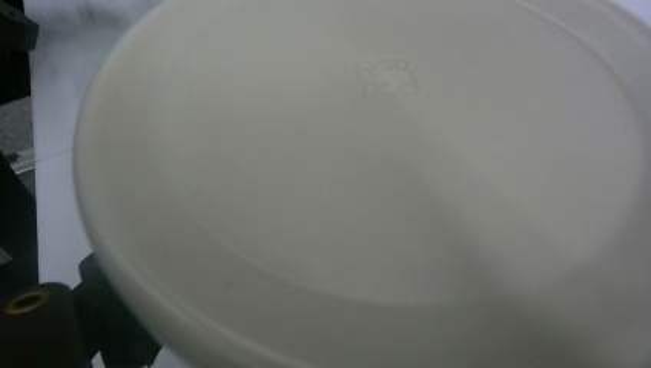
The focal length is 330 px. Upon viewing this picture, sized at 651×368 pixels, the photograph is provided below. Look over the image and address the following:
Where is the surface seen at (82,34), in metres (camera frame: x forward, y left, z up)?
(0.286, 0.209, 0.130)

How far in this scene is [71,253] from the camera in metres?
0.176

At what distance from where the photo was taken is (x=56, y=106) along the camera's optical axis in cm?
23.8

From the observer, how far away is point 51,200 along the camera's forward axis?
0.195 meters

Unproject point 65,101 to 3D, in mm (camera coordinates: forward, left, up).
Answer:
(241, 189, 61)

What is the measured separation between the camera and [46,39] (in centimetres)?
28.1

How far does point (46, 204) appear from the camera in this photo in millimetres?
193

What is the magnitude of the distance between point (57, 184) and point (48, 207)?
0.054ft

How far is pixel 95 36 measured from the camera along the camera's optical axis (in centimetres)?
28.5

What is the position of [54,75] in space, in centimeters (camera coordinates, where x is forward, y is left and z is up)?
(25.7, 21.0, 8.5)

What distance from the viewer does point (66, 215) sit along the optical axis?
189 millimetres

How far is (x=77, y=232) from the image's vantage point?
184mm

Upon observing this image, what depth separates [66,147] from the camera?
0.217 metres
